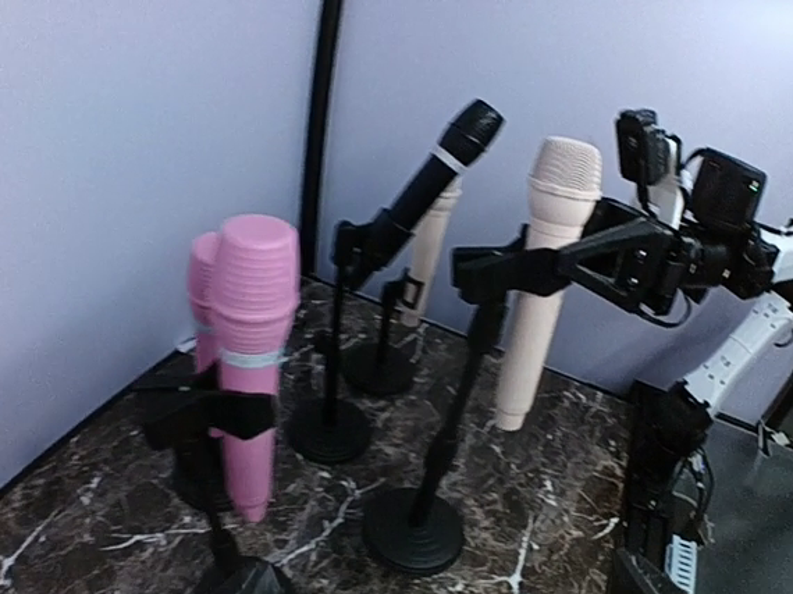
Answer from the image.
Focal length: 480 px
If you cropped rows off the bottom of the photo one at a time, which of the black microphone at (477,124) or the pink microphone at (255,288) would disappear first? the pink microphone
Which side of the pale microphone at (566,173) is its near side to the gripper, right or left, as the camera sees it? left
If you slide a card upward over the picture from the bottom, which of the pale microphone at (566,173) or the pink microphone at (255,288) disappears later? the pale microphone
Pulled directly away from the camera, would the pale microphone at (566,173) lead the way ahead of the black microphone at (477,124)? no
